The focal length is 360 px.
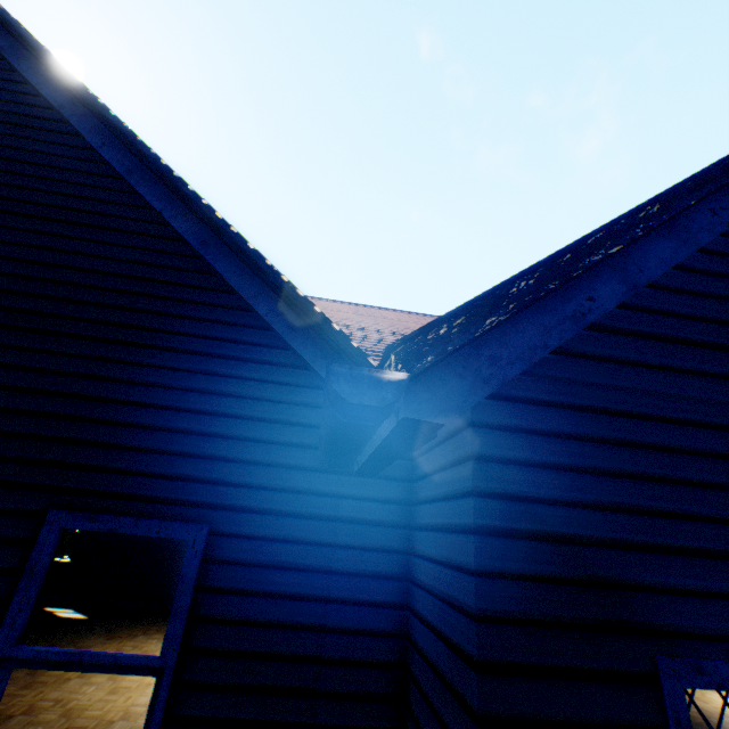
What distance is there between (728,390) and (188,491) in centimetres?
354

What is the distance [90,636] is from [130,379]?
850 centimetres

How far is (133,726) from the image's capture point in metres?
4.78

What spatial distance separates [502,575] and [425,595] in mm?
770

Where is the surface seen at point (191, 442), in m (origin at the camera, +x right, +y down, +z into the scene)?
(-1.30, 0.59, 2.75)

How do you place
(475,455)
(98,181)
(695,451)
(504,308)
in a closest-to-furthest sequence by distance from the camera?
(504,308) → (475,455) → (695,451) → (98,181)

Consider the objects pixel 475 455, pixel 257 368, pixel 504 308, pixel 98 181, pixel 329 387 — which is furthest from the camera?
pixel 98 181

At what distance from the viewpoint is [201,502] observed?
2.60 metres

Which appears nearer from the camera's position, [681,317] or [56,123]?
[681,317]

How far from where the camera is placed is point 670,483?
6.18ft

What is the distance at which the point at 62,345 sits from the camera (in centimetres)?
291

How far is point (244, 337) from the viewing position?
3141 mm

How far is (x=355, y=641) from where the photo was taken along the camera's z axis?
2389 millimetres

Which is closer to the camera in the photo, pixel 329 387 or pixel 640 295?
pixel 329 387

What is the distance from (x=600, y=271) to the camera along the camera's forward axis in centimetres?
169

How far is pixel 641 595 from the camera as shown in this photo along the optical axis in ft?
5.42

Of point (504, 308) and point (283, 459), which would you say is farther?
point (283, 459)

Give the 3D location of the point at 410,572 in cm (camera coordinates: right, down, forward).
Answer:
(32, 146, 255)

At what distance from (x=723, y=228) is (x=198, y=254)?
3436 millimetres

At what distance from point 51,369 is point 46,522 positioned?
1.14 meters

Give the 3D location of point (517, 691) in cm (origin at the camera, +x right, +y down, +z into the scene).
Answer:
(61, 130, 145)

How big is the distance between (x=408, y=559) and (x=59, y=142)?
16.8 feet

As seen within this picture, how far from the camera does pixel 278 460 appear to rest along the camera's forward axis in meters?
2.78
